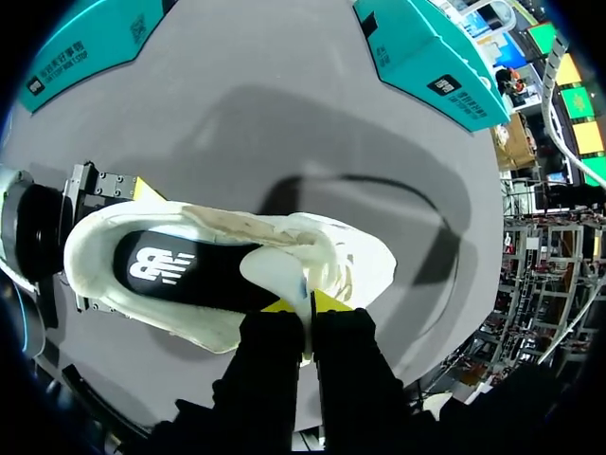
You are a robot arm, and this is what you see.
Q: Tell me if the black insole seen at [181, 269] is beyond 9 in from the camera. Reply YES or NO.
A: NO
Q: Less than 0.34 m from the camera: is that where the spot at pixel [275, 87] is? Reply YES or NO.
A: YES
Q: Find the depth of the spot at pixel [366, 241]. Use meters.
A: The camera is 0.176 m from the spot at pixel [366, 241].
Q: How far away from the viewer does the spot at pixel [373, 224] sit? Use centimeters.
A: The spot at pixel [373, 224] sits about 24.7 cm away.
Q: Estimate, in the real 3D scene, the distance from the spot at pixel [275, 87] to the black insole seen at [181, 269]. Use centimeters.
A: ~22.5 cm
